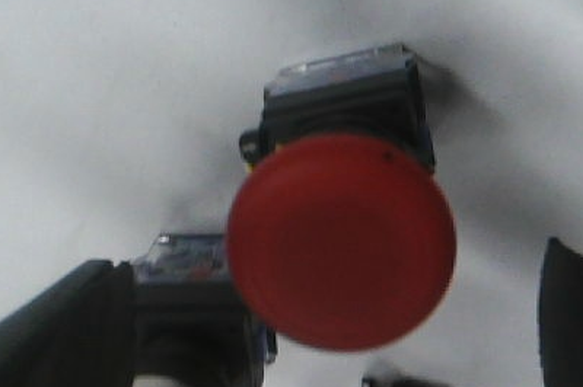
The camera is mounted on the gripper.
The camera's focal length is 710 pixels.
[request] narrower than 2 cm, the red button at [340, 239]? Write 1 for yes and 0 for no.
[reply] 0
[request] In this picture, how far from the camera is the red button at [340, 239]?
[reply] 11.6 cm.
